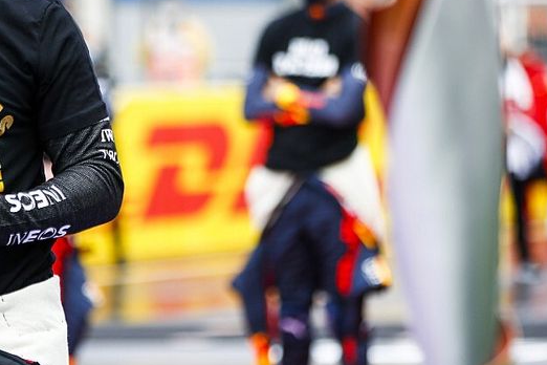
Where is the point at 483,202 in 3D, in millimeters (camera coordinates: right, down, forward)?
(498, 48, 6175)

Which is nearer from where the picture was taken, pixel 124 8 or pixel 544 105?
pixel 544 105

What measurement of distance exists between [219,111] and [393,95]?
19440mm

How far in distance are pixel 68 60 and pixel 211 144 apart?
793 inches

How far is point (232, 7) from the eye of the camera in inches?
1158

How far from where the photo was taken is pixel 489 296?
630 cm

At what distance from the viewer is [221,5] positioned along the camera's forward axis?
29.0 meters

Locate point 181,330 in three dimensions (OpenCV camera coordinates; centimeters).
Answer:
(-64, 104, 1821)

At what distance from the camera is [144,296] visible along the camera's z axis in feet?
69.6

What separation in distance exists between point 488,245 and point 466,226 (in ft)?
0.35

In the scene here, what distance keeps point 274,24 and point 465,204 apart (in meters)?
6.06

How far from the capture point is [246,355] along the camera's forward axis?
17.3 meters

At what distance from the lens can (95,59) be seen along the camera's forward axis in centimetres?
2003

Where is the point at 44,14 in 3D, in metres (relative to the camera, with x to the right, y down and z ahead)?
(-0.48, -0.35, 5.40)

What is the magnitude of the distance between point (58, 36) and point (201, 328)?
42.9 ft

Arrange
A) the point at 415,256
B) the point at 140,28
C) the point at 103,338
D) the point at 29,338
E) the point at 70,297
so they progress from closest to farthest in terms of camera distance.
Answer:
1. the point at 29,338
2. the point at 415,256
3. the point at 70,297
4. the point at 103,338
5. the point at 140,28

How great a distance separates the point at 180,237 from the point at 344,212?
13.7 metres

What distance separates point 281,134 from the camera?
11.8 meters

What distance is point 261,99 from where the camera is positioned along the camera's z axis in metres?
11.7

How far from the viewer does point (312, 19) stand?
11986mm

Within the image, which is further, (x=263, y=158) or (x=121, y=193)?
(x=263, y=158)

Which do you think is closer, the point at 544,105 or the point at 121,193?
the point at 121,193

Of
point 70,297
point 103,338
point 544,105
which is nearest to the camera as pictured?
point 70,297
